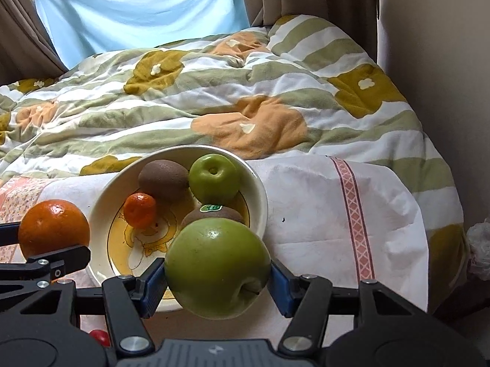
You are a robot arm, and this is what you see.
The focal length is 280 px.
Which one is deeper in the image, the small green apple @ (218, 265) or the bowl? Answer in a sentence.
In this photo, of the bowl and the small green apple @ (218, 265), the more distant one is the bowl.
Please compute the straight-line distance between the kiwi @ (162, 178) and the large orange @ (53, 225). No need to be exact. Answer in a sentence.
The real-world distance between the kiwi @ (162, 178) and the large orange @ (53, 225) is approximately 0.14 m.
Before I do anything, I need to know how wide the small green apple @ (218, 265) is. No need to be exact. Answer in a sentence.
Edge to edge, the small green apple @ (218, 265) spans 0.05 m.
